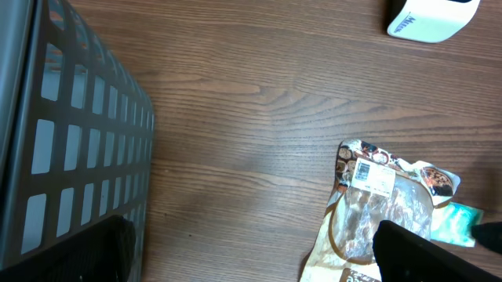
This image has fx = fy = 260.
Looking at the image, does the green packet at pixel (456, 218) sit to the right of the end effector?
Yes.
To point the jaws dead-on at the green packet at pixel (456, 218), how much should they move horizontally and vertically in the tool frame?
Go 27.4 centimetres to the right and 16.9 centimetres down.
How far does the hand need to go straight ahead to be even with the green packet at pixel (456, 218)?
Looks like 18.9 centimetres.
